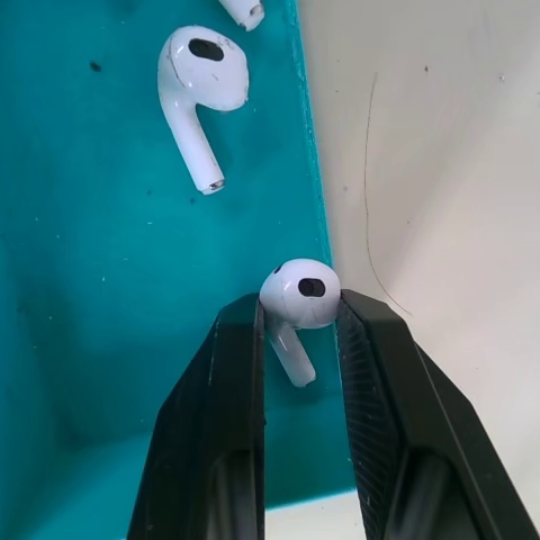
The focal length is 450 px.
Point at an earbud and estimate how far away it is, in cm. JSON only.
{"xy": [203, 64], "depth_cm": 8.6}
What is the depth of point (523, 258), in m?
0.13
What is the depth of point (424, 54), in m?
0.11
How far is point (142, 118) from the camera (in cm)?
10.4
